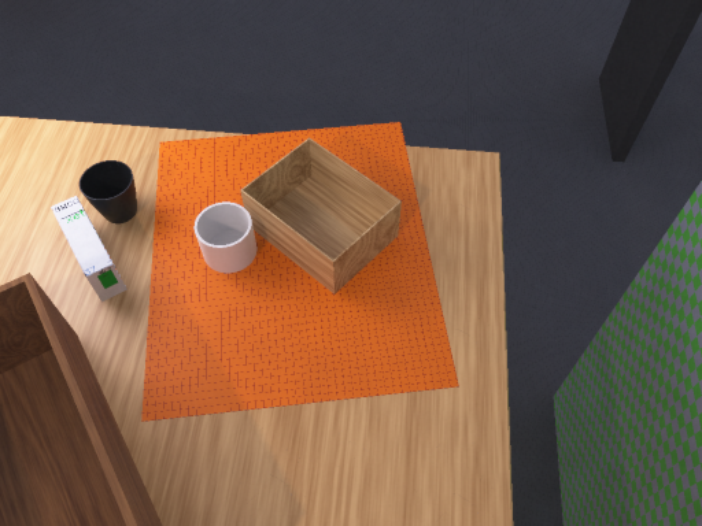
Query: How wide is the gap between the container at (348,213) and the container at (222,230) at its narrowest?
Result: ~0.8 centimetres
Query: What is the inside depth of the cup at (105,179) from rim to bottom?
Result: ~5.5 centimetres
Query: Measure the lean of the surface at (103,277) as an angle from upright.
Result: ~1 degree
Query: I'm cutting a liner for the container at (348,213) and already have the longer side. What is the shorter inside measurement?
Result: ~11.1 centimetres
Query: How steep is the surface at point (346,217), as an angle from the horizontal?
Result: ~0 degrees
